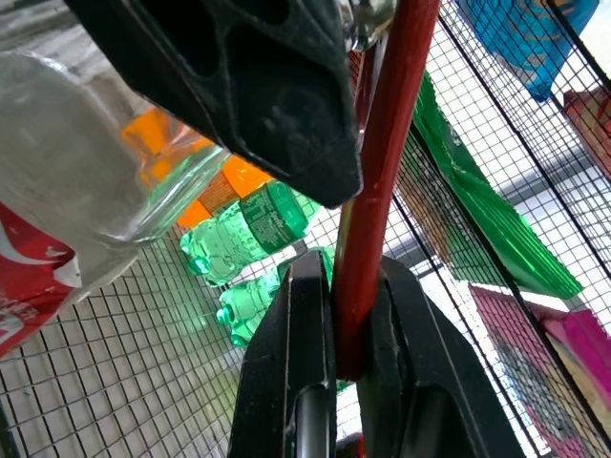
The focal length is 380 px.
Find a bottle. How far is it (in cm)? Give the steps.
Pixel: (260, 224)
Edges: (234, 204), (266, 256)
Size in the image = √((266 - 234)² + (256 - 204)²) = 61 px
True size ≈ 5.7 cm
Depth = focal length × true size / size in the image = 380 × 5.7 / 61 = 35.5 cm
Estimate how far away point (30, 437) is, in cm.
14.3
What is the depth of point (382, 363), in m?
0.063
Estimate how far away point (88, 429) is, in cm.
16.8
